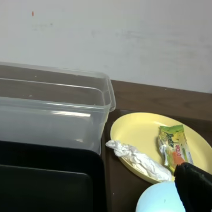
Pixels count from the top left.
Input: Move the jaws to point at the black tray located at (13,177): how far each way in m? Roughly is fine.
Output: Left 0.10 m, then down 0.14 m.
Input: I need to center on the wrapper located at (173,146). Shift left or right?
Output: Right.
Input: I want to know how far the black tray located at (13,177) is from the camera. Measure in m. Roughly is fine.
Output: 0.27 m.
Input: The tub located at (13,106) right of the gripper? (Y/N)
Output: N.
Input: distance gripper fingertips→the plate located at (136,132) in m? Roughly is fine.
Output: 0.31 m.
